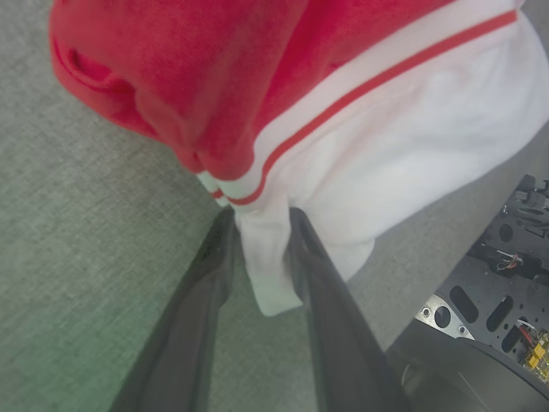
What distance is point (2, 23) from the camera at in centimetres? Use a full sentence.
Answer: From where the picture was taken, point (2, 23) is about 6.4 cm away.
What distance is point (249, 392) from the camera at in centimetres? Use a full sentence.
Answer: From where the picture was taken, point (249, 392) is about 10.1 cm away.
What distance is point (135, 227) from the camera at in centimetres? Use a full sentence.
Answer: From where the picture was taken, point (135, 227) is about 7.9 cm away.
What distance is point (401, 321) from the camera at in centimetres? Use a full sentence.
Answer: From where the picture was taken, point (401, 321) is about 12.2 cm away.
